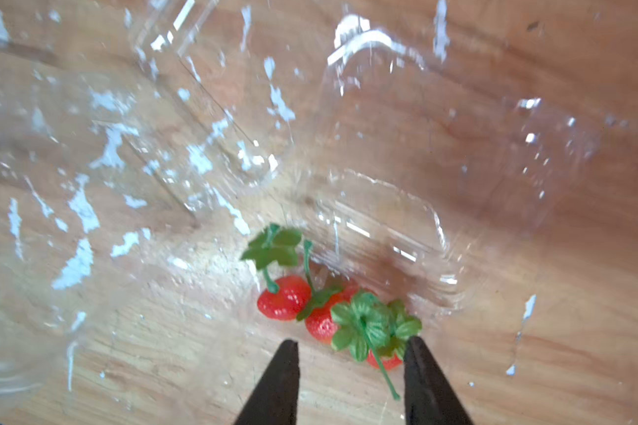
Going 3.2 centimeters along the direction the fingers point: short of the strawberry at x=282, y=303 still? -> yes
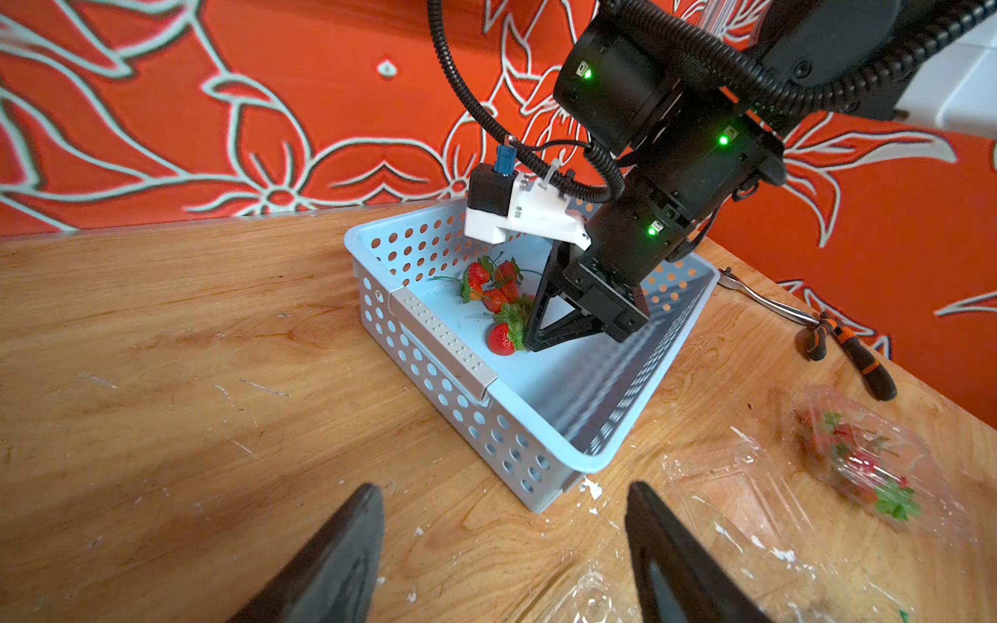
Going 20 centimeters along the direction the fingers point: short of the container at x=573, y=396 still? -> no
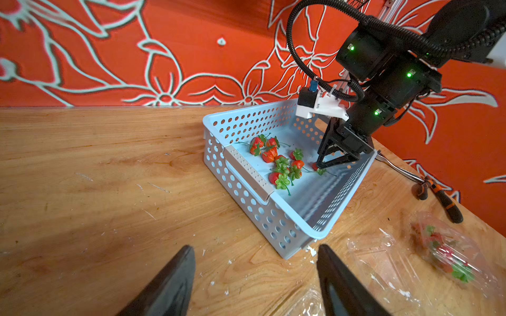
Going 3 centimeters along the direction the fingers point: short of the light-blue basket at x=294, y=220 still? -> yes
